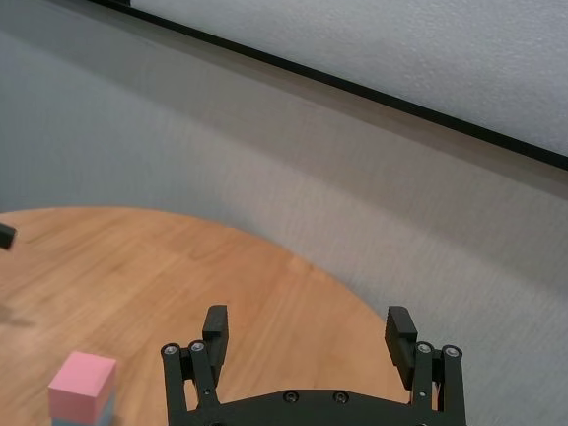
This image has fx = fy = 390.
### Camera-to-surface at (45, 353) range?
0.321 metres

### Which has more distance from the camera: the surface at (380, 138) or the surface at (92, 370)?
the surface at (380, 138)

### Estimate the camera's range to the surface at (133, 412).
0.296 metres

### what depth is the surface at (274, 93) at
0.514 metres

